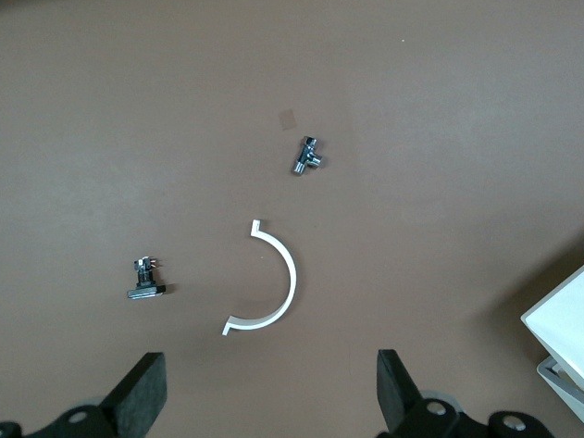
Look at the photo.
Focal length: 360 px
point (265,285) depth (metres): 0.585
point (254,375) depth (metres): 0.594
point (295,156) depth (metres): 0.570
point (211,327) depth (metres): 0.594
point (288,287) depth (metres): 0.582
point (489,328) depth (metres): 0.566
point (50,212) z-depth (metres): 0.600
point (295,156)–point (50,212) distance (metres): 0.420
